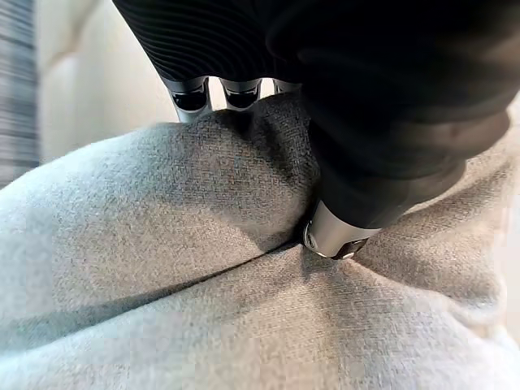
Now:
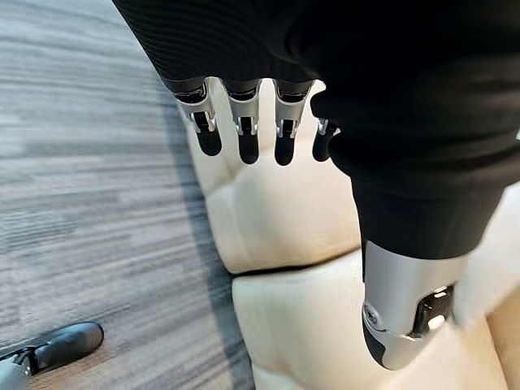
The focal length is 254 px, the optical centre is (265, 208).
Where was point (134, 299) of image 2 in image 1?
out of view
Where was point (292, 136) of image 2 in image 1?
moved
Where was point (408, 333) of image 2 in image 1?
on the gripper
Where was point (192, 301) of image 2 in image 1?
out of view
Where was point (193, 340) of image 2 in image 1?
out of view
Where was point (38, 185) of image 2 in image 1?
out of view
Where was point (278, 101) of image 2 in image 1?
moved
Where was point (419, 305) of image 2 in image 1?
on the gripper
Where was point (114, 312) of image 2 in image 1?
out of view
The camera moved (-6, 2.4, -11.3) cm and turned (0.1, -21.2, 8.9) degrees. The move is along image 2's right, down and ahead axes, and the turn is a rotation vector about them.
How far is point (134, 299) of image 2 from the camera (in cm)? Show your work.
Match in image 1: out of view, so can't triangulate
Depth ~ 57.6 cm
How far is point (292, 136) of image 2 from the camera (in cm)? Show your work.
Match in image 1: it moved, so can't triangulate
Depth ~ 17.5 cm
